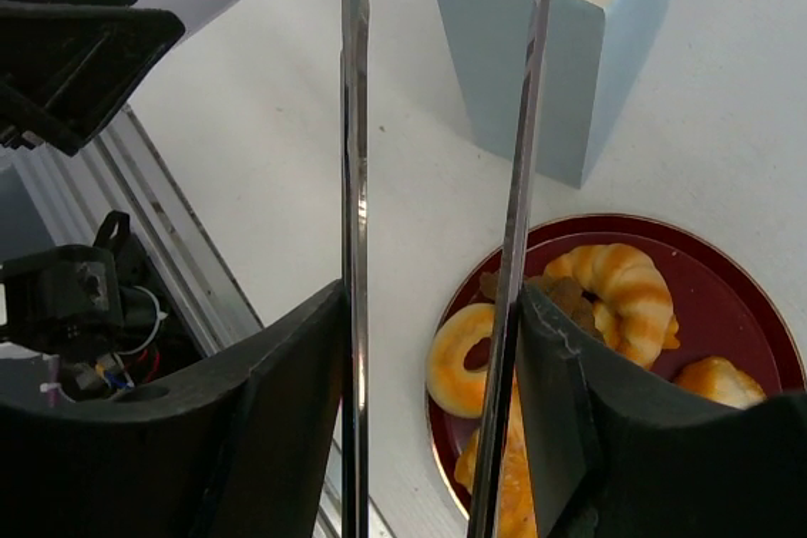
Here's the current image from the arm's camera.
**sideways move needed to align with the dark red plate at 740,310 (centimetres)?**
Should be 24.8 centimetres right.

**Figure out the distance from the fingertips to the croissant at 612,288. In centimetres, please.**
The croissant at 612,288 is 32.1 centimetres away.

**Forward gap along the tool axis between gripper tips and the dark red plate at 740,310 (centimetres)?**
16.6 centimetres or so.

